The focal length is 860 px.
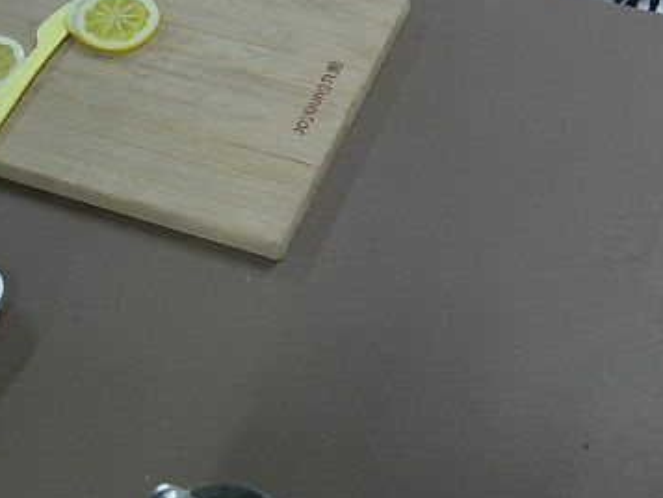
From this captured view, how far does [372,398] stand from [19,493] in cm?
18.9

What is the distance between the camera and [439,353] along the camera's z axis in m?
0.474

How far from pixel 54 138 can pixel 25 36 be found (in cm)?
10.8

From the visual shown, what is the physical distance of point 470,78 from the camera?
23.37 inches

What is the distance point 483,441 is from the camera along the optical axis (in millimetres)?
443

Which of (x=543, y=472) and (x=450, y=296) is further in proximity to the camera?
(x=450, y=296)

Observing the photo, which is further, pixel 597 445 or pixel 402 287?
pixel 402 287

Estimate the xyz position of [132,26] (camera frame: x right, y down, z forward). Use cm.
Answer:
(-14.0, -15.7, 60.9)

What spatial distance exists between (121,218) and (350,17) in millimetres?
217

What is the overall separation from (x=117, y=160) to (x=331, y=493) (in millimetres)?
252

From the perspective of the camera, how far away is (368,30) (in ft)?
1.977

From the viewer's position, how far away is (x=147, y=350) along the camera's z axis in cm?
48.6

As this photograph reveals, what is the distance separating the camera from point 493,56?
1.982 feet

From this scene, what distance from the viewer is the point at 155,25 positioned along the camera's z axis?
0.610 meters

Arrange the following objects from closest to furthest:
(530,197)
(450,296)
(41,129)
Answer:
1. (450,296)
2. (530,197)
3. (41,129)

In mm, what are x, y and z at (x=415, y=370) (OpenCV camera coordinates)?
(46, 67, 469)

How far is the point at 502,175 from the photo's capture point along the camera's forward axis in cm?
54.3

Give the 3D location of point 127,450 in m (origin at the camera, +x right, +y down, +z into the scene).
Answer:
(-0.107, 0.106, 0.452)

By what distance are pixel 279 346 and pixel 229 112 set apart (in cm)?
17.2

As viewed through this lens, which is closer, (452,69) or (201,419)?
(201,419)

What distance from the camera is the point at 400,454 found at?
1.450 ft

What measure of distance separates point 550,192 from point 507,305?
89mm

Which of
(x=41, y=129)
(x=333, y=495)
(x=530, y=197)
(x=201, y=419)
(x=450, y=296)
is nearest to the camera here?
(x=333, y=495)
